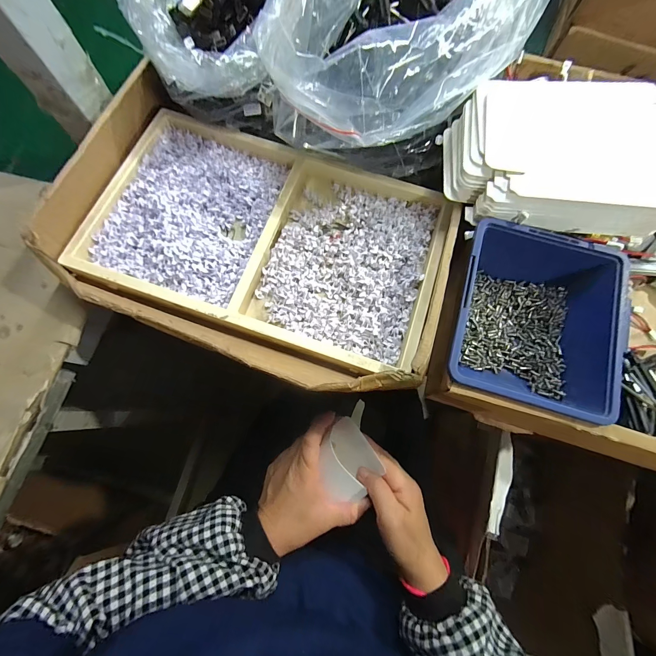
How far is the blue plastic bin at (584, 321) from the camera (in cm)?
25.0
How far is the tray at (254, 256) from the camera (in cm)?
28.0
